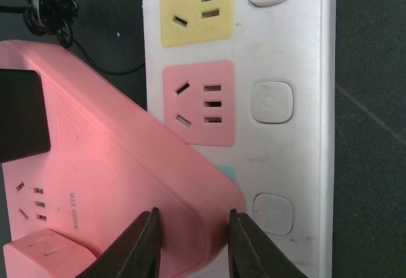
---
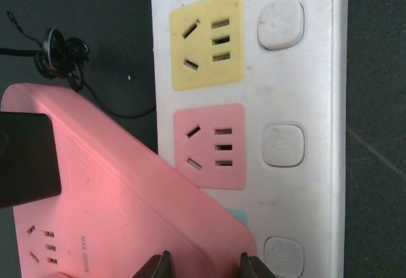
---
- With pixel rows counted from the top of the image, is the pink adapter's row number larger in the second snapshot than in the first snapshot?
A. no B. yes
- B. yes
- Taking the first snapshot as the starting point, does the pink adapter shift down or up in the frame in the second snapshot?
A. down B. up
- A. down
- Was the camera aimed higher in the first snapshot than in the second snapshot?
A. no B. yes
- A. no
